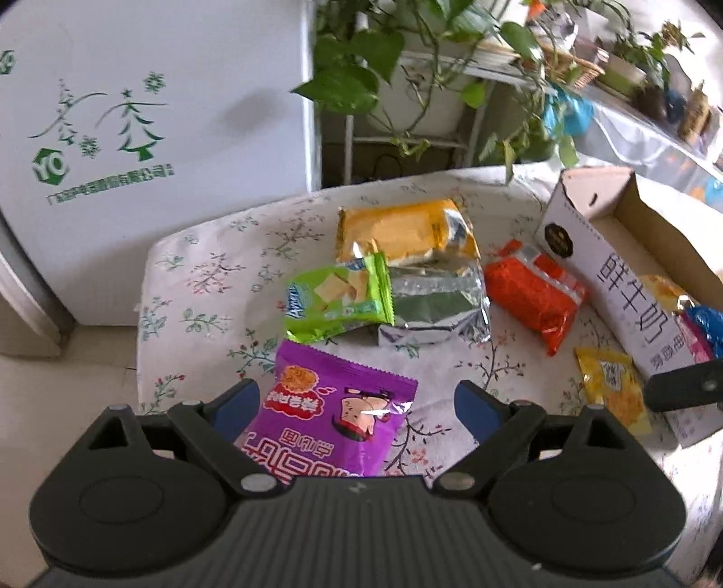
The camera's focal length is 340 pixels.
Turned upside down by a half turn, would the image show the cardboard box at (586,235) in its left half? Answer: yes
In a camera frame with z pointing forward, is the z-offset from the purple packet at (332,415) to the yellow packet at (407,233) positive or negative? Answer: positive
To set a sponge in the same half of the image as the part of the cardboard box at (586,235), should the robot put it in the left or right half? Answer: right
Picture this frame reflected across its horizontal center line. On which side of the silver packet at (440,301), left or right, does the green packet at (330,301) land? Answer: left
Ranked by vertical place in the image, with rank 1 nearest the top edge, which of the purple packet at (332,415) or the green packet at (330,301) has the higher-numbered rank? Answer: the purple packet
